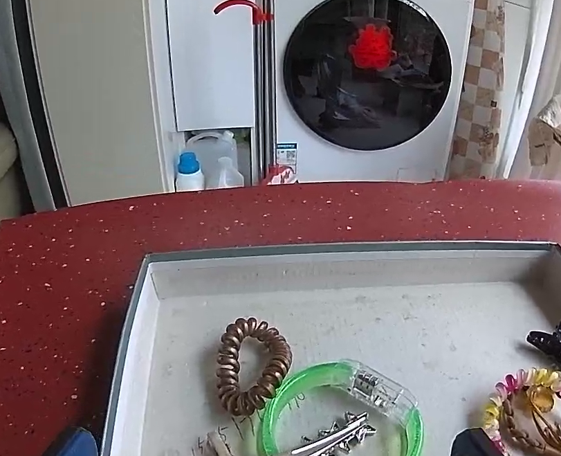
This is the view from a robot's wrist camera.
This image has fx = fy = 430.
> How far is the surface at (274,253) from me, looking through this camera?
25.6 cm from the camera.
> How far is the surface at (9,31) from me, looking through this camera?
72.9 cm from the camera.
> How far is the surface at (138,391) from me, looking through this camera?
19.4 cm from the camera.
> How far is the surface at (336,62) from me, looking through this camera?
113.1 cm from the camera.
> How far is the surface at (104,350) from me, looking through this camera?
23.3 cm from the camera.
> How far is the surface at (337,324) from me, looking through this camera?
24.6 cm from the camera.
